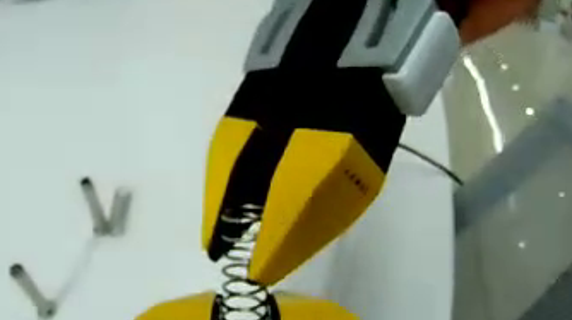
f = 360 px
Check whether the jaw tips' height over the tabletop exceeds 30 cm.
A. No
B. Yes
A
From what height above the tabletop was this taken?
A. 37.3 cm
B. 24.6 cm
B
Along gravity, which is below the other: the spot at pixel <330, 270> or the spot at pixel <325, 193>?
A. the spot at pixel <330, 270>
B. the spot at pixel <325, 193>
A
